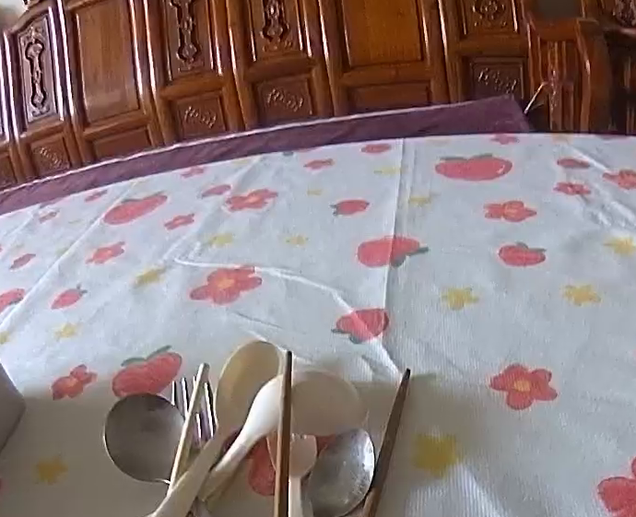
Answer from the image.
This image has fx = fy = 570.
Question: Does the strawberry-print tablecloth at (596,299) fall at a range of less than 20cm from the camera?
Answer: No.

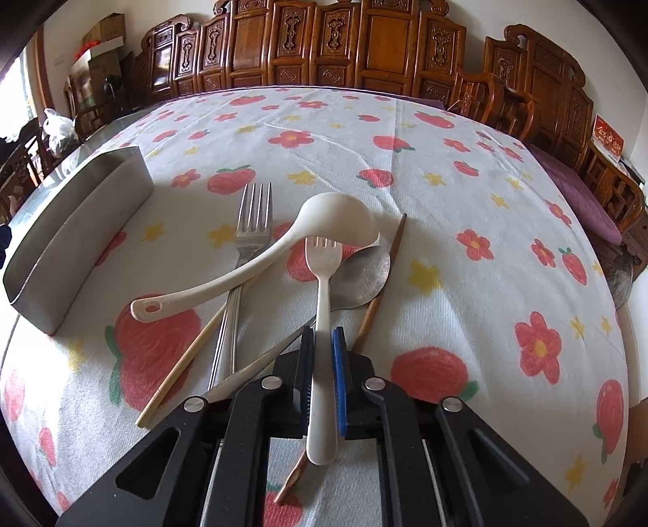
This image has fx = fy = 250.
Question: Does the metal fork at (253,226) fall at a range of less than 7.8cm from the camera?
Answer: No.

